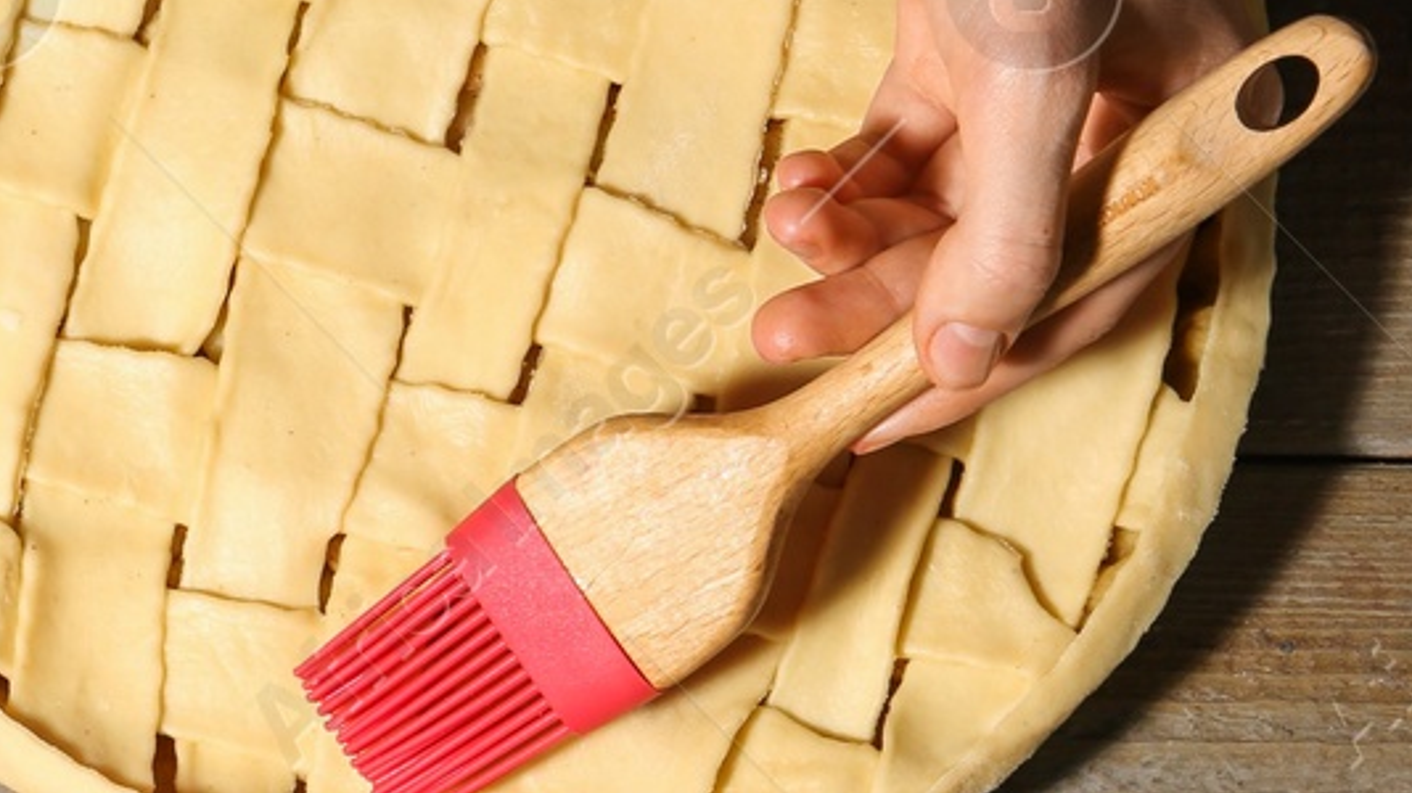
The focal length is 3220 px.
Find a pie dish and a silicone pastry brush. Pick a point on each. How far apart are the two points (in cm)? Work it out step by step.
Pie dish: pixel (400, 170), depth ≈ 58.2 cm
Silicone pastry brush: pixel (723, 487), depth ≈ 53.5 cm
Offset in the image plane ≈ 8.0 cm
Depth offset = 58.2 - 53.5 = 4.7 cm
Total distance = √(offset in the image plane² + depth offset²) = √(8.0² + 4.7²) = 9.3 cm
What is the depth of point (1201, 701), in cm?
64.4
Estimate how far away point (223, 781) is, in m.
0.57
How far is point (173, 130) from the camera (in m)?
0.58
